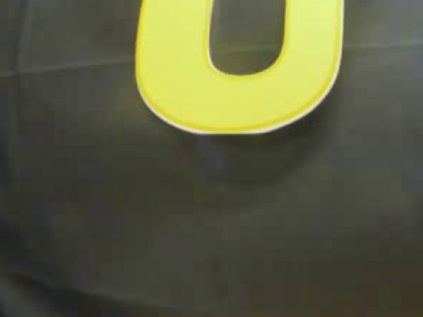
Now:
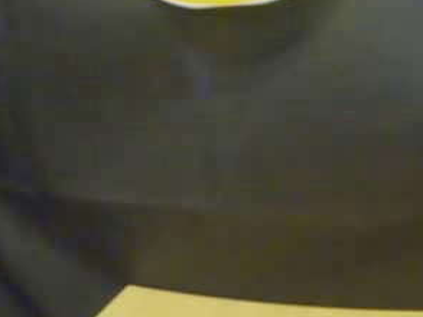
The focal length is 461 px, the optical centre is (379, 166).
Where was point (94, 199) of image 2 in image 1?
[111, 295]
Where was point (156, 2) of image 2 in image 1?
[163, 124]
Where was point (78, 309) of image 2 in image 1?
out of view
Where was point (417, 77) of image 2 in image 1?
[408, 195]
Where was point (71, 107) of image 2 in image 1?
[87, 211]
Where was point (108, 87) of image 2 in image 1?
[121, 196]
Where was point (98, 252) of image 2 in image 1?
out of view
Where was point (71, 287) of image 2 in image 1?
out of view
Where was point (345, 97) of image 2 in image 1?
[340, 215]
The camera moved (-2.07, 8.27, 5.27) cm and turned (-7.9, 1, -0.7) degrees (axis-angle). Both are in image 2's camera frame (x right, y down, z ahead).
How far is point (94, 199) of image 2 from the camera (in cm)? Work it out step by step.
Match in image 1: (111, 295)
Lens distortion: too large to triangulate
Estimated depth ≈ 56.4 cm
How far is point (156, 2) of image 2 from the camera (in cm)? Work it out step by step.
Match in image 1: (163, 124)
Lens distortion: too large to triangulate
Estimated depth ≈ 50.4 cm
